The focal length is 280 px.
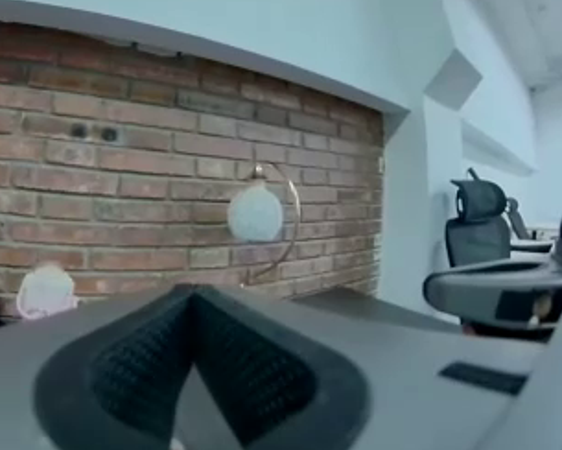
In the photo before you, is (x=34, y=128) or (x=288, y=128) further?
(x=288, y=128)

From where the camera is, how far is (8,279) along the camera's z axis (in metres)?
0.42

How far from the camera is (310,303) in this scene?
34.77 inches

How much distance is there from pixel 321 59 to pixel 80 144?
2.225 ft

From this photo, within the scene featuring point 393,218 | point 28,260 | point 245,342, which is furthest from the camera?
point 393,218

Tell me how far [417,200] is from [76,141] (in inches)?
44.78

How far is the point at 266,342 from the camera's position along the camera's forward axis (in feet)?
0.24

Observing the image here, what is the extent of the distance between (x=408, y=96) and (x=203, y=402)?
1164 millimetres

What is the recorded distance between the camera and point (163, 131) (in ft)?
1.94

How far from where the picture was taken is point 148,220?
0.60 m

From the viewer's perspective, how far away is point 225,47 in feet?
1.76

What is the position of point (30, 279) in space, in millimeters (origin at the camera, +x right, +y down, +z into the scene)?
(-414, 124, 366)

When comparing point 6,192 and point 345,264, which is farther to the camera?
point 345,264

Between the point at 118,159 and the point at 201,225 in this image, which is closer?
the point at 118,159

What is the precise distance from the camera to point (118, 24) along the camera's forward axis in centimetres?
39.1

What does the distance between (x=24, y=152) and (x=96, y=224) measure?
0.741 feet

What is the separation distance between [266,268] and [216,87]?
53.3 cm

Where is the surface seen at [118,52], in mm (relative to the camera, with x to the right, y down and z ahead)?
(-364, -395, 485)

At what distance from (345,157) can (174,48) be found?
2.309ft

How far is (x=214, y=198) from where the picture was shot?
0.71 meters

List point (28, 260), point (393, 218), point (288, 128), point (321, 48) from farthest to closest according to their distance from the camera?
1. point (393, 218)
2. point (288, 128)
3. point (321, 48)
4. point (28, 260)

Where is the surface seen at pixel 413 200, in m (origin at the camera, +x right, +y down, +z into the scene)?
(0.511, -0.078, 1.094)

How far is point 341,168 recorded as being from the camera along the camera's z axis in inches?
39.66
